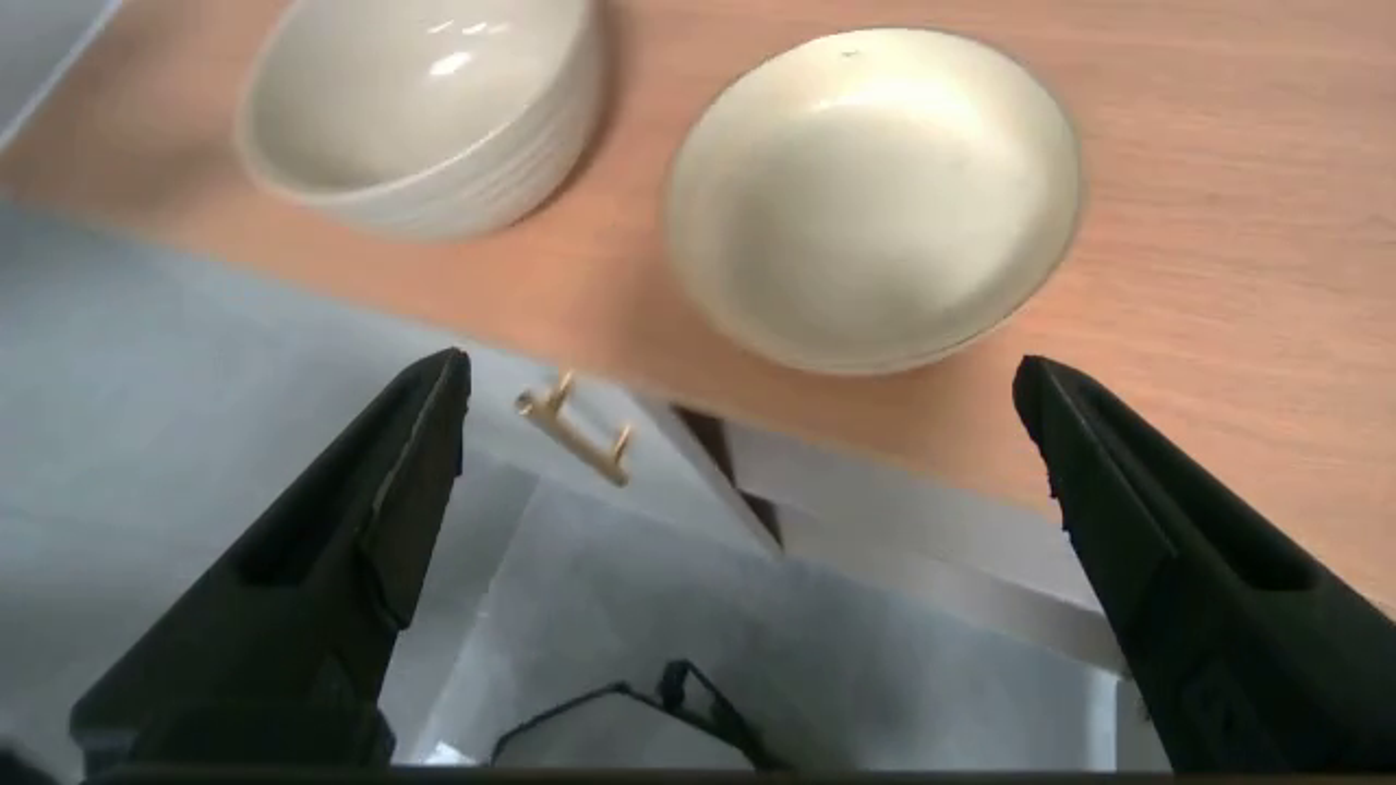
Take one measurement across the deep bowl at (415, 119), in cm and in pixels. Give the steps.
True size ≈ 14.6 cm
Endpoints: (238, 119), (598, 119)
Apparent size = 598 - 238 = 360 px
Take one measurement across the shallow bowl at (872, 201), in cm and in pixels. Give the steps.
True size ≈ 15.2 cm
Endpoints: (666, 201), (1080, 201)
Apparent size = 1080 - 666 = 414 px
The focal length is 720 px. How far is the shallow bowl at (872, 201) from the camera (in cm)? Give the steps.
Depth = focal length · true size / apparent size = 720 · 15.2 / 414 = 26.4 cm
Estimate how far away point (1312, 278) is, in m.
0.236
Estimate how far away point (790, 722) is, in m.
0.912
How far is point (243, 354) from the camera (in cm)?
60.1
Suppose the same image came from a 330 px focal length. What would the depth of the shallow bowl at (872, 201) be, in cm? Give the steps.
Depth = focal length · true size / apparent size = 330 · 15.2 / 414 = 12.1 cm
